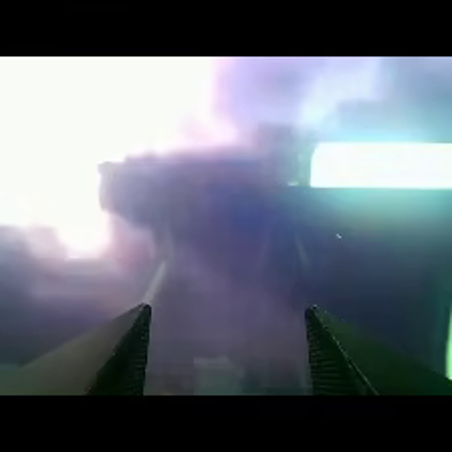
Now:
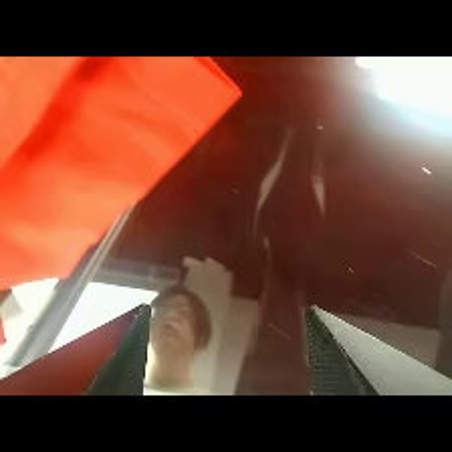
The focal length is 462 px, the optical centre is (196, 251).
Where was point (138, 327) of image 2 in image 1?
on the gripper
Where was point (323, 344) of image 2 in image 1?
on the gripper
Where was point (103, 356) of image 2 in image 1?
on the gripper
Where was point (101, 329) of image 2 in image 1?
on the gripper
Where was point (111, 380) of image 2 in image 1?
on the gripper
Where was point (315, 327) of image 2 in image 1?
on the gripper
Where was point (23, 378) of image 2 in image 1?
on the gripper
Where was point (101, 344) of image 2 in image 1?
on the gripper
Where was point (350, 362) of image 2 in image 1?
on the gripper
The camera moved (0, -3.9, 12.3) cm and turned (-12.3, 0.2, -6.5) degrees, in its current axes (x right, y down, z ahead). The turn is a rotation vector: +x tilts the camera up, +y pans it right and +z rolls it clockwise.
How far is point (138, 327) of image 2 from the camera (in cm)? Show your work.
In image 1: it moves with the camera, so can't triangulate
Estimated depth ~ 15.0 cm
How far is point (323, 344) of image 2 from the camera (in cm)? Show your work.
In image 1: it moves with the camera, so can't triangulate
Estimated depth ~ 15.2 cm
